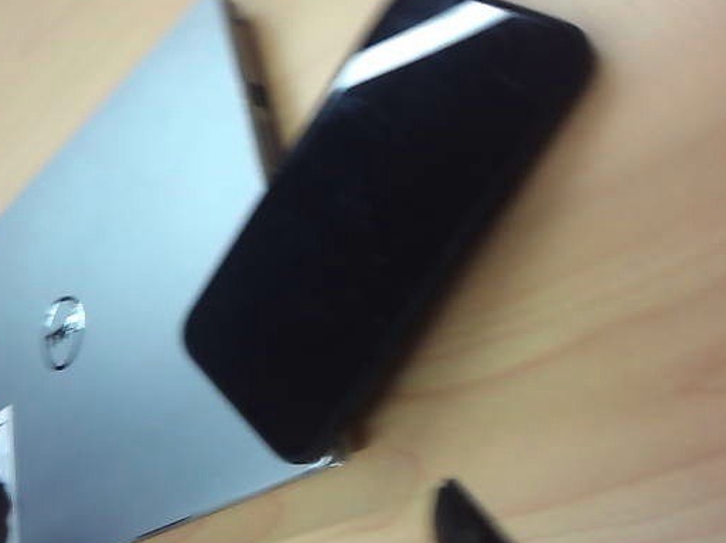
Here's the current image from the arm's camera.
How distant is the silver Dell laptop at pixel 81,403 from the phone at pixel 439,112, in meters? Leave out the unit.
0.226
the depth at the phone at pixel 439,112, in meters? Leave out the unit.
0.216
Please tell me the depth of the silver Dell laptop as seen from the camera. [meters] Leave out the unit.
0.326
